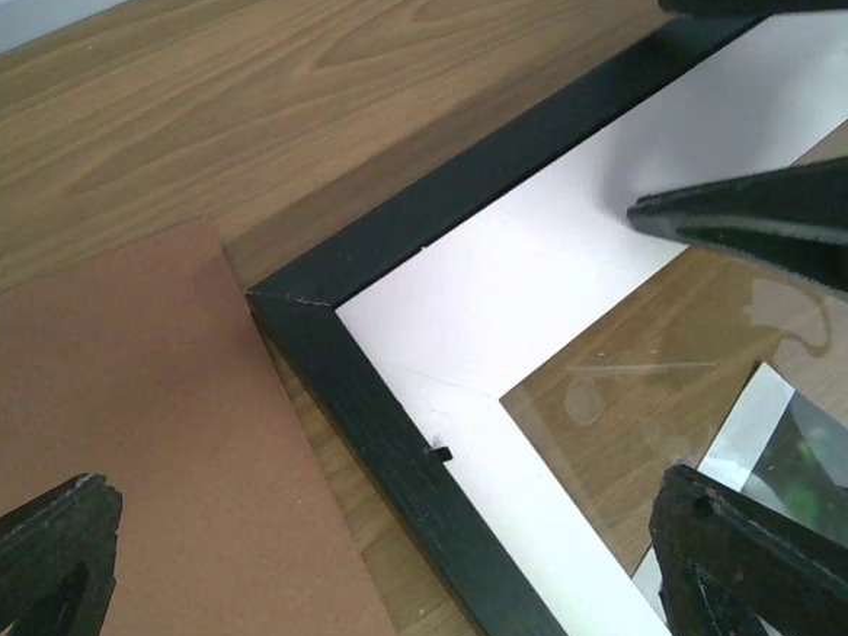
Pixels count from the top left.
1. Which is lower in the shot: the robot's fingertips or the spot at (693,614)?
the spot at (693,614)
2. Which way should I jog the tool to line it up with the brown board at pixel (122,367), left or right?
left
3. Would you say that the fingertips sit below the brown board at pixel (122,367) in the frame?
yes
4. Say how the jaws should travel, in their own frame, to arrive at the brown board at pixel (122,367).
3.2 inches to the left, 1.0 inches down, 3.2 inches forward
